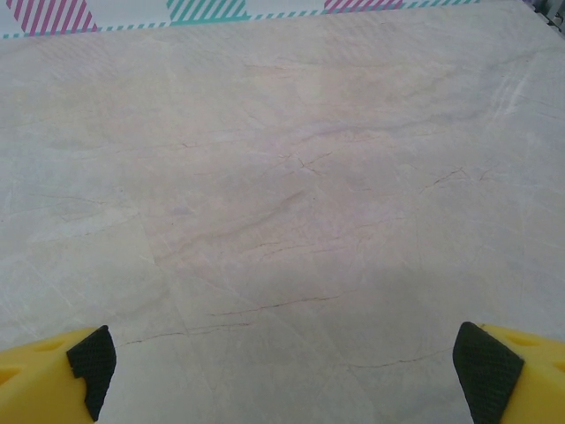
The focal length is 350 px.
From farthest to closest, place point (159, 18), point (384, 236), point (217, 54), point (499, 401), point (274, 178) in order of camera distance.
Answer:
point (159, 18), point (217, 54), point (274, 178), point (384, 236), point (499, 401)

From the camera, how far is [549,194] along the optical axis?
0.666ft

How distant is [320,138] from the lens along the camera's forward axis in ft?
0.804

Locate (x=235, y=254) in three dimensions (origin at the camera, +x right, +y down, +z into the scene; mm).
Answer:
(-24, 23, 191)

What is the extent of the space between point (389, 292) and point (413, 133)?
0.125 m

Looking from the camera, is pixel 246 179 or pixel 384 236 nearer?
pixel 384 236

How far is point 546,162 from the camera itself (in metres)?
0.218

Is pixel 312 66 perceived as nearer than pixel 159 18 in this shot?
Yes

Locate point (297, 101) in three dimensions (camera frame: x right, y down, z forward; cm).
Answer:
(1.5, -8.8, 27.3)

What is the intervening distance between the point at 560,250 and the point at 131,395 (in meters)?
0.223

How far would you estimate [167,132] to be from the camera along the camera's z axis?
0.849ft

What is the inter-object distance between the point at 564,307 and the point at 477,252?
4.3 cm

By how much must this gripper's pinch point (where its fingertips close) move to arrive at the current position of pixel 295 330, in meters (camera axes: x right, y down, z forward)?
(0.007, 0.020, 0.071)

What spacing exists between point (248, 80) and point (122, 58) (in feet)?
0.446

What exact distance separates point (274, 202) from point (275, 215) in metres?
0.010

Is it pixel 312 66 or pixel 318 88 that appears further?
pixel 312 66

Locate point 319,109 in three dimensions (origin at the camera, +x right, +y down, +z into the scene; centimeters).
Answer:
(3.1, -7.9, 26.5)

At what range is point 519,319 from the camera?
16.0 cm

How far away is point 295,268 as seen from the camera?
0.184 meters

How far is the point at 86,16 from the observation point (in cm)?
38.8

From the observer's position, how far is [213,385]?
15.1 cm

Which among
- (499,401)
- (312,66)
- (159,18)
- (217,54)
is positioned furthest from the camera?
(159,18)

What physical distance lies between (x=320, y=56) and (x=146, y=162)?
182mm

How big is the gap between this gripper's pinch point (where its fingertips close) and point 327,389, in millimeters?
70

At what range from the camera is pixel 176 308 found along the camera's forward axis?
174 millimetres

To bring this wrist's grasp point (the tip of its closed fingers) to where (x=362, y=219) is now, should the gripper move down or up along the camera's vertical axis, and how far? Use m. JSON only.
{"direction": "up", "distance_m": 0.031}

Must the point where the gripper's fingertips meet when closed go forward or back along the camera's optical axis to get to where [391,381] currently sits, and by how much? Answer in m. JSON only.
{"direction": "forward", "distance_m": 0.055}
